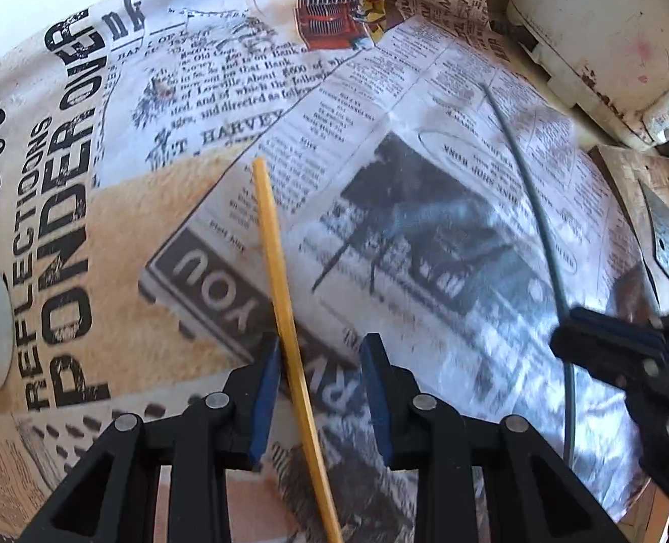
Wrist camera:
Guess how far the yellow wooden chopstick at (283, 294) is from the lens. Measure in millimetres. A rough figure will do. About 127 millimeters
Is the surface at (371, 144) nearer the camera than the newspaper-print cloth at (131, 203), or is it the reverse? The newspaper-print cloth at (131, 203)
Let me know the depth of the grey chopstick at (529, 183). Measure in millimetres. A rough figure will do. About 170 millimeters
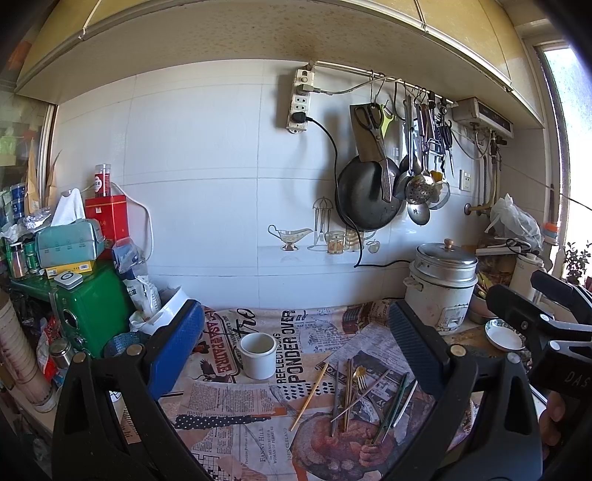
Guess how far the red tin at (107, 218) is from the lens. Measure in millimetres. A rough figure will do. About 488 millimeters
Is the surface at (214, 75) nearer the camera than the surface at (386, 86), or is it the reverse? The surface at (214, 75)
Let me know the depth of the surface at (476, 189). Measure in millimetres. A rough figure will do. About 775 millimeters
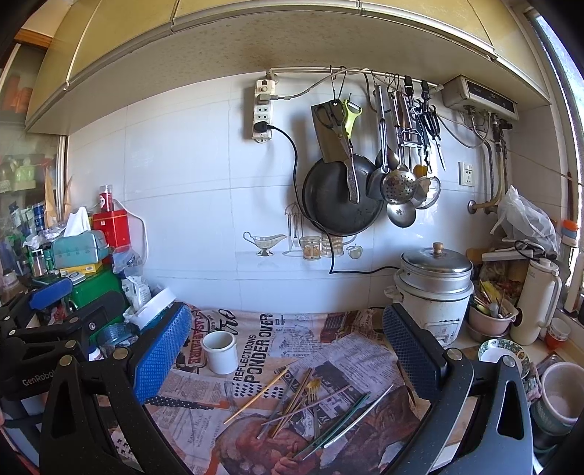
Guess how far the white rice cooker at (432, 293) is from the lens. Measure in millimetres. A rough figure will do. About 478 millimeters
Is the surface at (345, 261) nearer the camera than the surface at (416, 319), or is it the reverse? The surface at (416, 319)
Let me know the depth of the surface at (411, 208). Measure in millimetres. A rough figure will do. About 605 millimeters
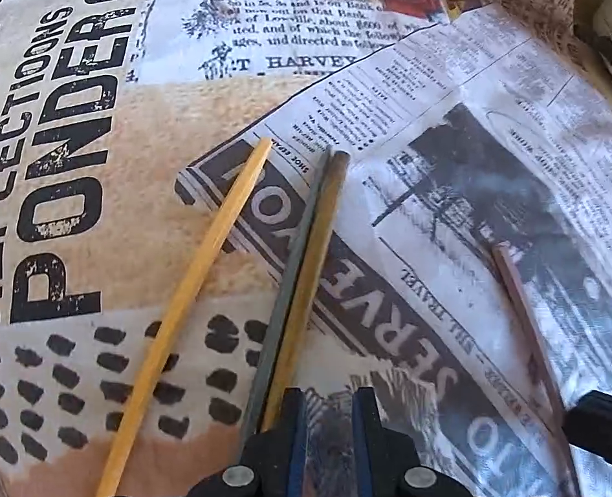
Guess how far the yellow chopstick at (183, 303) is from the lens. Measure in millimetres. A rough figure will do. About 132 millimeters
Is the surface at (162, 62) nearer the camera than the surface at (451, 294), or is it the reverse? The surface at (451, 294)
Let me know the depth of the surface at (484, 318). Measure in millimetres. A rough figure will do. About 150 millimeters
